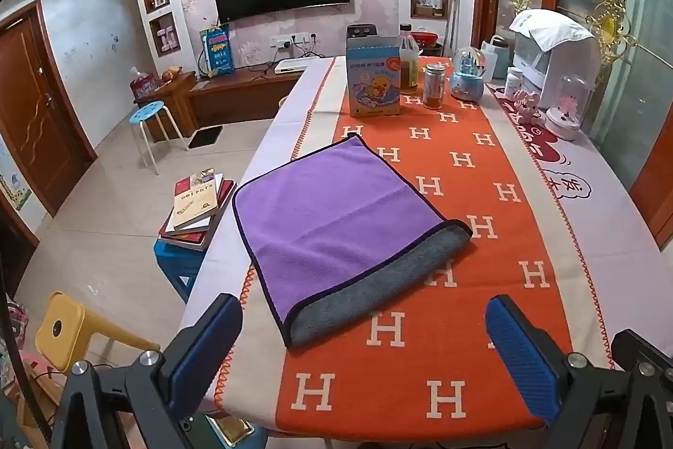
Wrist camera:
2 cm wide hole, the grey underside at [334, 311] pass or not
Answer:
No
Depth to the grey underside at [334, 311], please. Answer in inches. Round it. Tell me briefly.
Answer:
The z-distance from the camera to the grey underside at [334, 311] is 13 in.
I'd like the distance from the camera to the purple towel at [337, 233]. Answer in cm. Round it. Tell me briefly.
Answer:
From the lens, the purple towel at [337, 233] is about 43 cm away.
